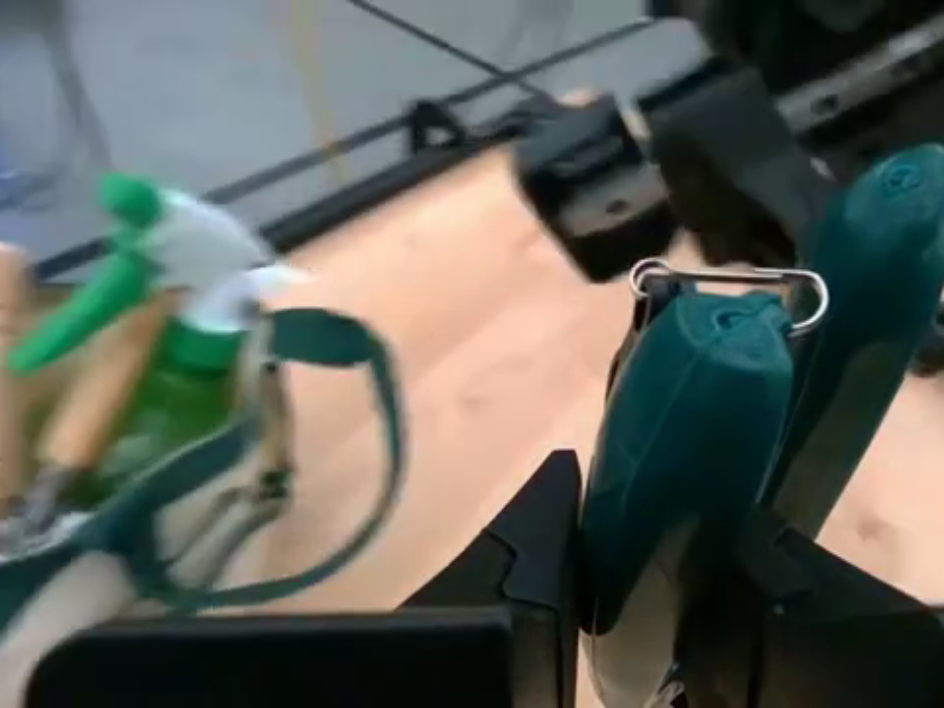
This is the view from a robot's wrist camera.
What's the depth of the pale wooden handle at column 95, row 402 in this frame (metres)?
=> Somewhere near 0.230 metres.
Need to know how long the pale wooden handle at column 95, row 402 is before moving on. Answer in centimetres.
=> close to 6.7 centimetres
